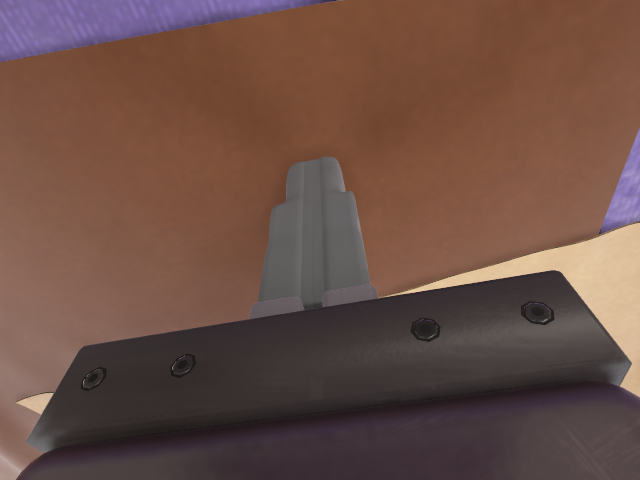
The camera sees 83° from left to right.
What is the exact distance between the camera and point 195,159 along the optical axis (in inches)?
6.76

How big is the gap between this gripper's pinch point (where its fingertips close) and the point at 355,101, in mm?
41

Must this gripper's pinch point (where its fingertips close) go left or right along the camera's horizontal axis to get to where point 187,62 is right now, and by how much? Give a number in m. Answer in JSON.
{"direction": "left", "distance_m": 0.052}

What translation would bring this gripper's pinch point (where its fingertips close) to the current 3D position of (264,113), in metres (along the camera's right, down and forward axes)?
(-0.024, -0.034, 0.007)

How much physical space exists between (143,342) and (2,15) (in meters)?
0.148

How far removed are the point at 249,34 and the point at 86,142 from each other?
0.091 meters

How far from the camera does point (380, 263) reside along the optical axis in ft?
0.700

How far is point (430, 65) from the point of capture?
0.147 meters

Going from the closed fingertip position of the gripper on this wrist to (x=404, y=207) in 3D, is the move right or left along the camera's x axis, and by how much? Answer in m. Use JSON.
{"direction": "right", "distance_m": 0.044}

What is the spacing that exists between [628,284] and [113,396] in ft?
0.918

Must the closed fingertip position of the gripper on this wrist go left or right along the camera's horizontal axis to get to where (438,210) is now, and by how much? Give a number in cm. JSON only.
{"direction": "right", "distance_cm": 6.2}

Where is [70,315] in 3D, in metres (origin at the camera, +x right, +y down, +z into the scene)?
(-0.163, 0.049, 0.238)

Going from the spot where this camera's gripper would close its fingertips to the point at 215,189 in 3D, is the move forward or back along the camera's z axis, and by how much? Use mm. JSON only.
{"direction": "forward", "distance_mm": 29}

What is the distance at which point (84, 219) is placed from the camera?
19.2 centimetres

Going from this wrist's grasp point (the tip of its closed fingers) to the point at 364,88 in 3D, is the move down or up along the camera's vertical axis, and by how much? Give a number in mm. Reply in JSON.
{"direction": "up", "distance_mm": 42}

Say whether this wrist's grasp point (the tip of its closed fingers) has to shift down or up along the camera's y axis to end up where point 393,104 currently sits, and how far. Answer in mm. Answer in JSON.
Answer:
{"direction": "up", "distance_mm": 37}

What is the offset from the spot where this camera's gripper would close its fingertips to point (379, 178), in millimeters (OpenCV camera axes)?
(29, -9, 27)

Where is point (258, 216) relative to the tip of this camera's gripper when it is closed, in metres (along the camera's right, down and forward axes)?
(-0.032, 0.009, 0.040)

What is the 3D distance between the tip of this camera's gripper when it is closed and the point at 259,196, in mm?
44

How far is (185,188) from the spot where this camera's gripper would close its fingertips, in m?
0.073
